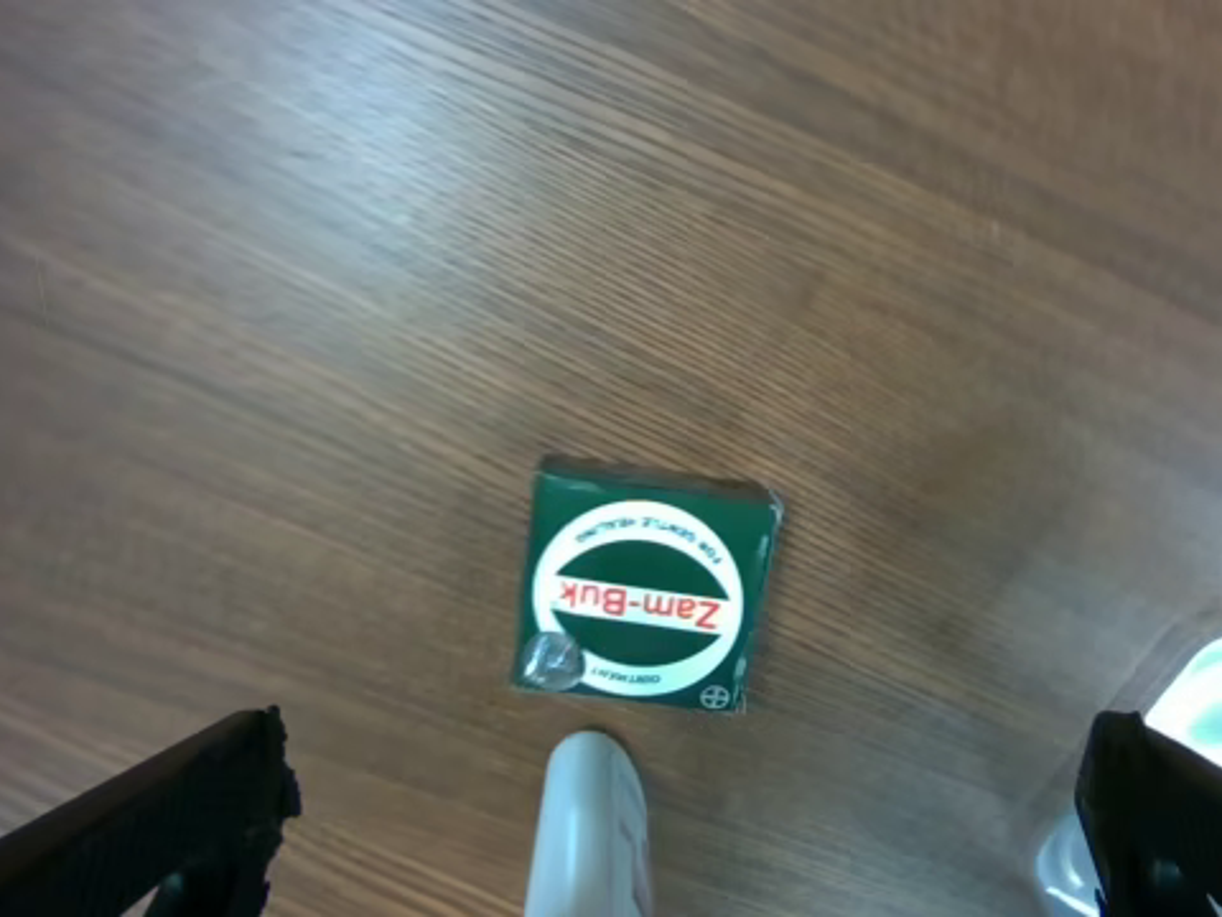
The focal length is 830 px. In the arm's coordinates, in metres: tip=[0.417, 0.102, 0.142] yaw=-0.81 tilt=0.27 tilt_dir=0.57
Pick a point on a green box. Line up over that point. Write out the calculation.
Green box: at (650, 538)
Spot straight below the gripper: (658, 499)
Error right in the picture ≈ -0.002 m
Error up in the picture ≈ -0.011 m
Picture right, in the arm's axes = (cos(yaw), sin(yaw)) = (cos(-0.81), sin(-0.81)) = (0.689, -0.724)
Picture up, in the arm's axes = (-sin(yaw), cos(yaw)) = (0.724, 0.689)
Move = error right · picture right + error up · picture up = -0.002 · (0.689, -0.724) + (-0.011) · (0.724, 0.689) = (-0.009, -0.006) m
Target = tip + move = (0.417, 0.102) + (-0.009, -0.006) = (0.408, 0.096) m
Length of the move = √((-0.009)² + (-0.006)²) = 0.011 m
Lined up to begin with (within 0.02 m)? 0.011 < 0.02, so yes
